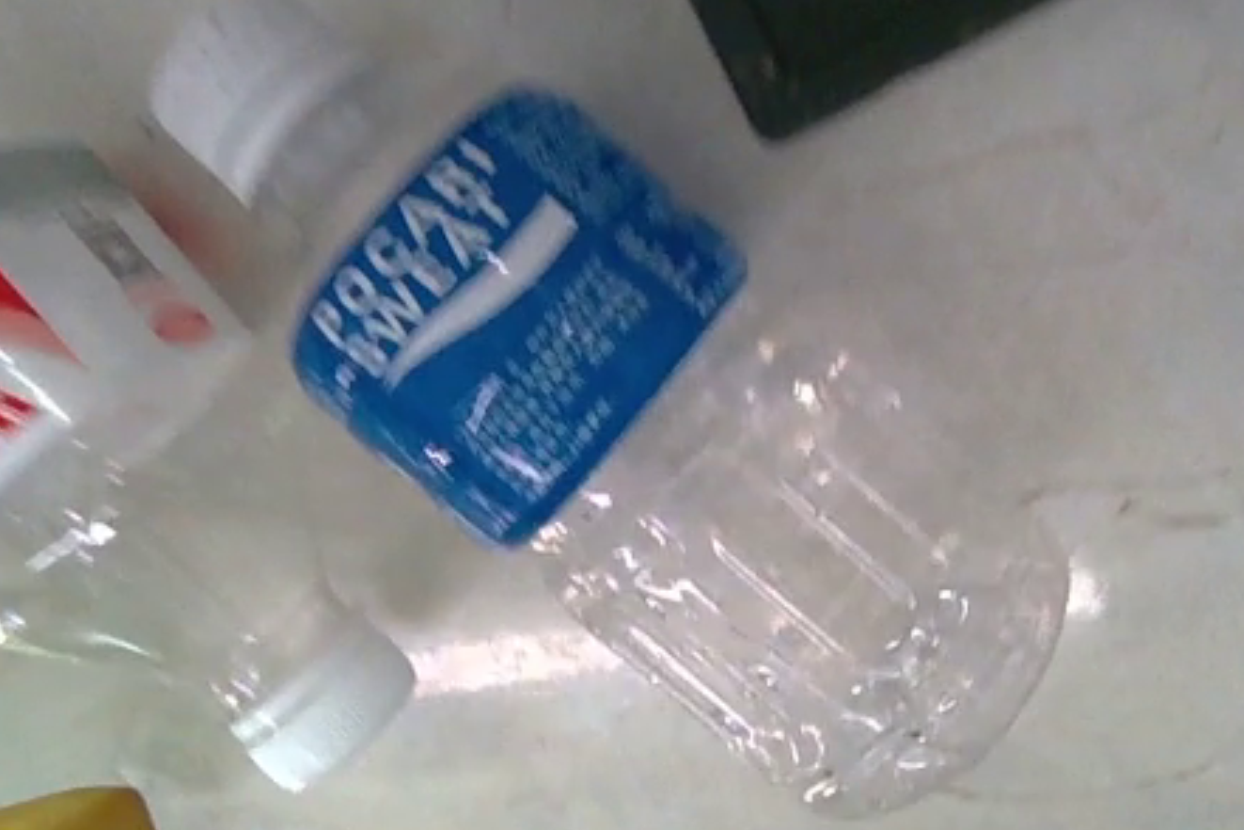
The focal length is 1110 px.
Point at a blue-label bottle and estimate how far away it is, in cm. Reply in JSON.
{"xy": [622, 422], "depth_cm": 16.0}
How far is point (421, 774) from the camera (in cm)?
24.9
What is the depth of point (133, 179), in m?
0.218
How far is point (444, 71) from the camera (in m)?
0.205
